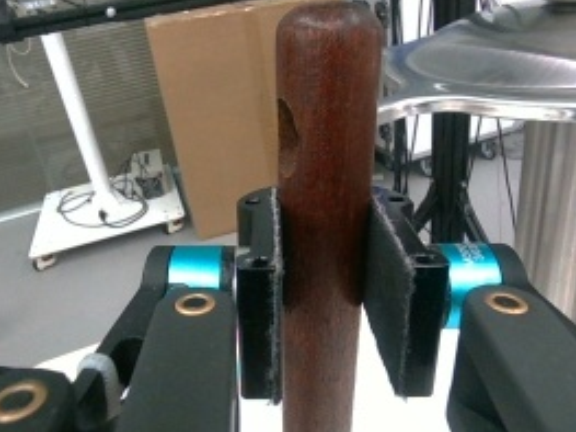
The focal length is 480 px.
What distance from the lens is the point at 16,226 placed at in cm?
236.6

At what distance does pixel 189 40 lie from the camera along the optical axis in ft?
5.678

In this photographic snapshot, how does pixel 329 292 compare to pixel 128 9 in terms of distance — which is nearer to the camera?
pixel 329 292

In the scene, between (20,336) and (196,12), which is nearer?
(20,336)

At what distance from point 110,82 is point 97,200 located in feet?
1.901

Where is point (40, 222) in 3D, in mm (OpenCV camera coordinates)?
(-1183, 31, 2225)

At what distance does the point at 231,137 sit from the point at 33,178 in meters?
1.176

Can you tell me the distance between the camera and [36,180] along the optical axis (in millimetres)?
2405

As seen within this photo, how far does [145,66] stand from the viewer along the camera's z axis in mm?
2305

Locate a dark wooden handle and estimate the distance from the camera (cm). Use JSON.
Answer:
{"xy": [329, 220], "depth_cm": 9.3}

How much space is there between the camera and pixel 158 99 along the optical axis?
7.827 feet

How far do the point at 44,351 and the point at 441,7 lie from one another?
160.8 cm

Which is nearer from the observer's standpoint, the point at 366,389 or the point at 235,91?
the point at 366,389

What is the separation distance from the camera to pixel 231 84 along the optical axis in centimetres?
184.6

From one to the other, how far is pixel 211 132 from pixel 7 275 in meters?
1.070

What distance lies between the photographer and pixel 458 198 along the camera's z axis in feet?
4.919

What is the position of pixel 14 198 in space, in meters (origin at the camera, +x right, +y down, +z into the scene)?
(-1.418, -0.091, 2.401)

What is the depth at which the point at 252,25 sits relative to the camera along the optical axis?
5.824 ft
